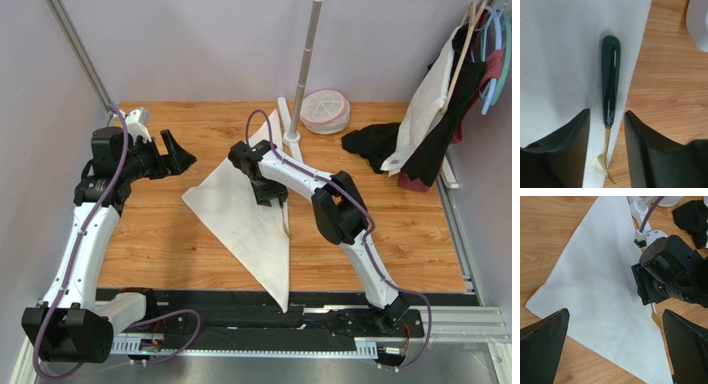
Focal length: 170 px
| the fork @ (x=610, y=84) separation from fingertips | 3 cm. |
